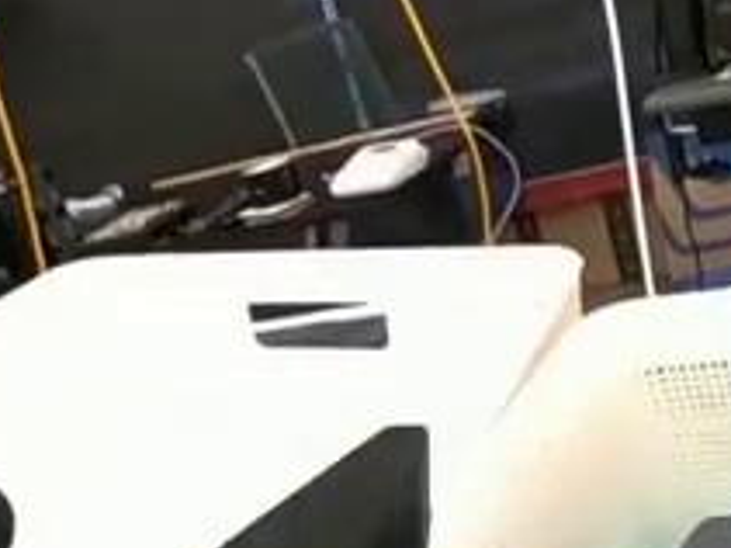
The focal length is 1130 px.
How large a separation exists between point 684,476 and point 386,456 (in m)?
0.401

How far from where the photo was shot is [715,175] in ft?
3.715

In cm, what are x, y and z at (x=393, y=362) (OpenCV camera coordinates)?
(1.6, 4.5, 57.2)

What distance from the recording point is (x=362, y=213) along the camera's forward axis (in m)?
2.191

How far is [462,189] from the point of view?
2.388 meters

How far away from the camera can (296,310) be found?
23.81 inches

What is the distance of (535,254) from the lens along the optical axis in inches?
20.57

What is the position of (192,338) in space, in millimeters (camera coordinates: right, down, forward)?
(-94, 36, 629)

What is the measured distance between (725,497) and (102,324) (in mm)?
361

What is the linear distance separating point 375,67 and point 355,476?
3239 mm

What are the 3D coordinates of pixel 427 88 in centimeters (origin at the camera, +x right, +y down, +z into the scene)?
(18.8, -53.4, 325.3)

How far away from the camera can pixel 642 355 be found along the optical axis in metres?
0.466

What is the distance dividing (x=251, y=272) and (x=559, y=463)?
248 millimetres

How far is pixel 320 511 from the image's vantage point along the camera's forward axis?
3.35 inches

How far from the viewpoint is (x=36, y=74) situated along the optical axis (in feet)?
11.722

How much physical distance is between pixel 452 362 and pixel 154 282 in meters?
0.180

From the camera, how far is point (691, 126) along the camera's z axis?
1.120 m
